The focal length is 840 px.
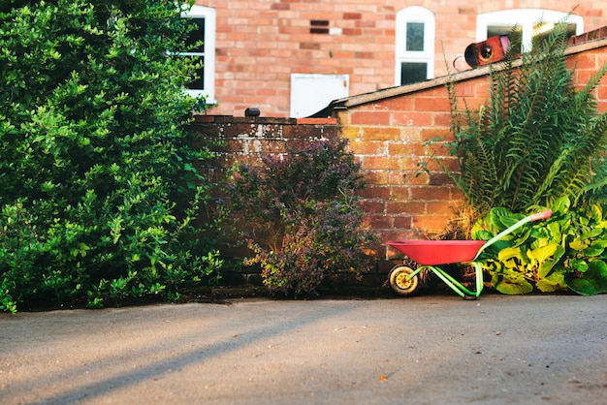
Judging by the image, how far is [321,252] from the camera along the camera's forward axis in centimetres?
720

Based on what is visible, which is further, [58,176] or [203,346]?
[58,176]

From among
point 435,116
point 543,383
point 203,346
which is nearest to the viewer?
point 543,383

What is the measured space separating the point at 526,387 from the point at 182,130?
4.37 metres

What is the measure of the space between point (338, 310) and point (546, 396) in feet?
9.22

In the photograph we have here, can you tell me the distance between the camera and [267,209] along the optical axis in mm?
7293

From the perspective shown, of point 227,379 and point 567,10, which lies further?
point 567,10

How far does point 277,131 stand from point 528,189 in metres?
2.39

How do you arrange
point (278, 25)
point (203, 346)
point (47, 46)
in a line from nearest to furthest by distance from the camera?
point (203, 346) → point (47, 46) → point (278, 25)

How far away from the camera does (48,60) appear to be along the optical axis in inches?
263

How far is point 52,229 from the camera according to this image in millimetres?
6609

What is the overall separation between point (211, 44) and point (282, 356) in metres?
9.71

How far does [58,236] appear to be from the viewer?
6.56 m

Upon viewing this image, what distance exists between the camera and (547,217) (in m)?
7.04

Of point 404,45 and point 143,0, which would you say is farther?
point 404,45

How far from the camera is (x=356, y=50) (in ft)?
45.5

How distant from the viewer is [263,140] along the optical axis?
7.99 m

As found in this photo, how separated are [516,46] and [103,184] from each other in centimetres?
413

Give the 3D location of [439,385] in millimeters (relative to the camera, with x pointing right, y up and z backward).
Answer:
(680, -912, -4211)

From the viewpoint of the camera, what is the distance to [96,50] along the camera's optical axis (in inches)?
269

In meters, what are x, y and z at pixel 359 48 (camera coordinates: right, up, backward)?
(0.92, 2.53, -13.87)

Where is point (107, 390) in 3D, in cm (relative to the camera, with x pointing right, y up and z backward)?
(-96, -92, -412)

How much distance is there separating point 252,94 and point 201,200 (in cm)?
624
